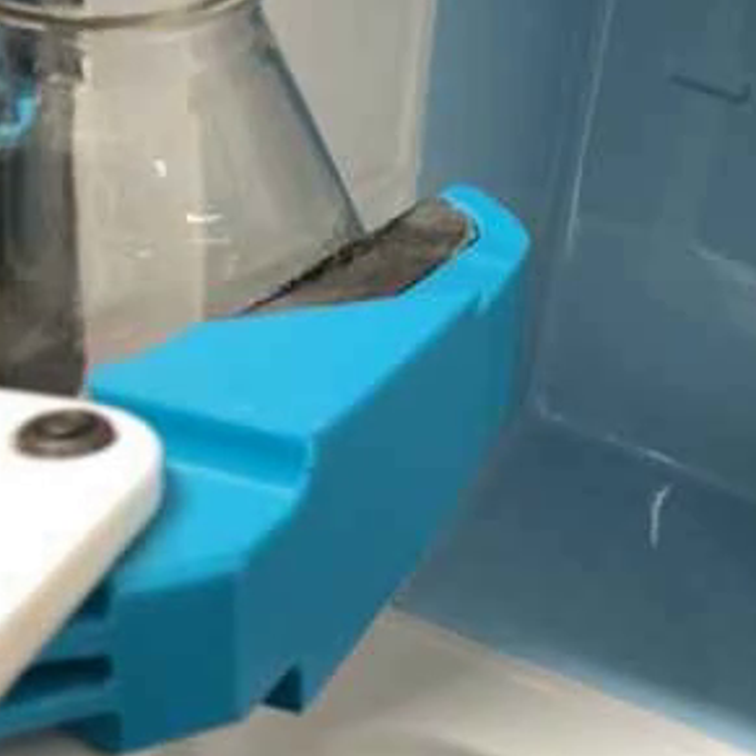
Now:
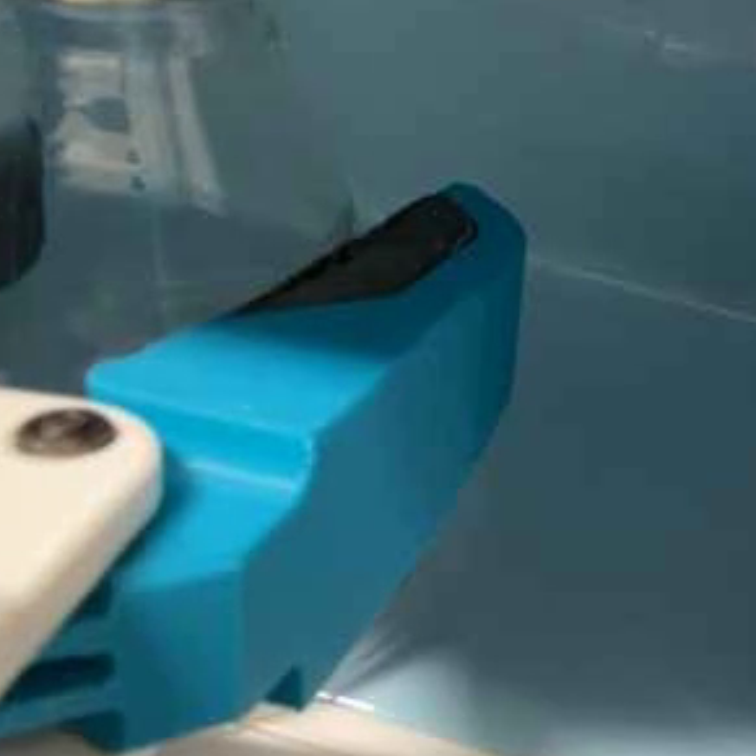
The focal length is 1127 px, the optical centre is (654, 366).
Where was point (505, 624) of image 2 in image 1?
out of view
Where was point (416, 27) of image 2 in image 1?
[748, 379]
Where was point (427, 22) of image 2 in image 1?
[755, 377]
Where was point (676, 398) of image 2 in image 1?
out of view
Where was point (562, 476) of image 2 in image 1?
out of view
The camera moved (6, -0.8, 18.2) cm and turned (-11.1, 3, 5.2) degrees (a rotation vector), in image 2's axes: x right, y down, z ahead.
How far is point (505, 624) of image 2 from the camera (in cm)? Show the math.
Same point in image 1: out of view, so can't triangulate
Depth ≈ 19.7 cm
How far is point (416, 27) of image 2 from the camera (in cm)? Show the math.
Same point in image 1: (748, 379)
Lens distortion: small
With the camera's turn undone = (748, 379) rotated by (11.1, -3, -5.2) degrees = (681, 153)
Disparity in x = 681 - 416 = 265 px
Pixels from centre = 681 - 654 = 27 px
Depth = (focal length × move right - pixels from centre × move ahead) / disparity = (1127 × 6 - 27 × 18.2) / 265 = (6762 - 491.4) / 265 = 6270.6 / 265 = 23.7 cm
